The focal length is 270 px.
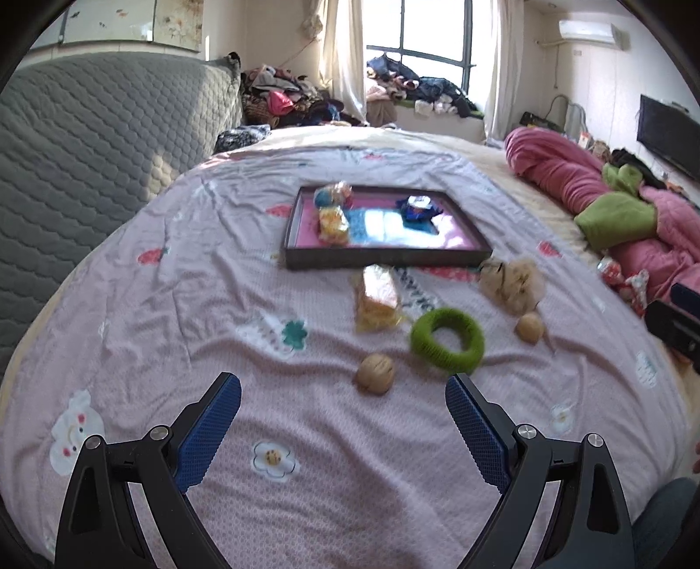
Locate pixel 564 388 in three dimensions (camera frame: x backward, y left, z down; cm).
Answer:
(-20.3, -22.9, 9.2)

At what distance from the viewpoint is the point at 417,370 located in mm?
233

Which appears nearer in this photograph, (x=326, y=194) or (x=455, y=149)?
(x=326, y=194)

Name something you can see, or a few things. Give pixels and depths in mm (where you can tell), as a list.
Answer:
- yellow packet (334, 225): 391 mm
- walnut (375, 373): 216 mm
- wrapped yellow snack (377, 300): 271 mm
- bedsheet (174, 307): 283 mm
- green ring (448, 341)
- tray (388, 259): 357 mm

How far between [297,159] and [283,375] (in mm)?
693

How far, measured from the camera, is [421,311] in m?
0.30

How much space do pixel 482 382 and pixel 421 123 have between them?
9.746 ft

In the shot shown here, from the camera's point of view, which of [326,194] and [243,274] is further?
[326,194]

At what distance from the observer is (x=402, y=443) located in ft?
0.58

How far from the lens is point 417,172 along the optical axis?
0.66 metres

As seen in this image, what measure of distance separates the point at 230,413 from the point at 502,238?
0.51 meters

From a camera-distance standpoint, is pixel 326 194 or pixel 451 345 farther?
pixel 326 194

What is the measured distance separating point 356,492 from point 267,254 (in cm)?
32.4

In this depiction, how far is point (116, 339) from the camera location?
0.23 meters

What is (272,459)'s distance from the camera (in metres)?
0.17

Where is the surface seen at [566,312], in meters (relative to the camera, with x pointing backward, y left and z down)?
(-0.286, -0.310, 0.017)

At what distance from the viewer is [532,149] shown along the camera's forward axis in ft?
2.32

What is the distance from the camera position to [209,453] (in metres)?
0.08
